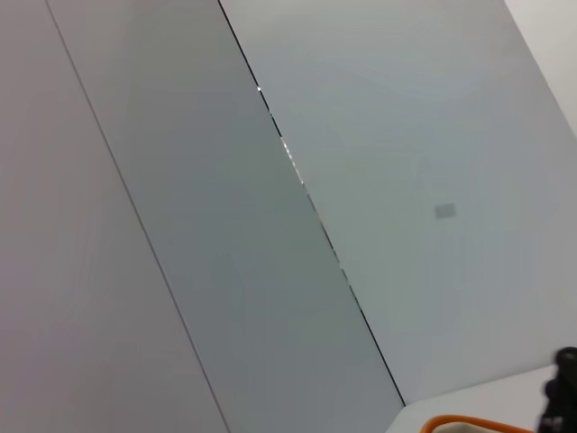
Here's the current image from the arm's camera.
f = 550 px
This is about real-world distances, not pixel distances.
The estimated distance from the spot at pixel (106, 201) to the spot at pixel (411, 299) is 0.505 m.
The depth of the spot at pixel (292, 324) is 0.711 m.
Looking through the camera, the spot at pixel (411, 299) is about 0.848 m away.
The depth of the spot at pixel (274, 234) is 0.759 m.
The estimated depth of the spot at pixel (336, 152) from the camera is 0.859 m.
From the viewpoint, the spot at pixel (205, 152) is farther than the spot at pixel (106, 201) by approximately 0.167 m.
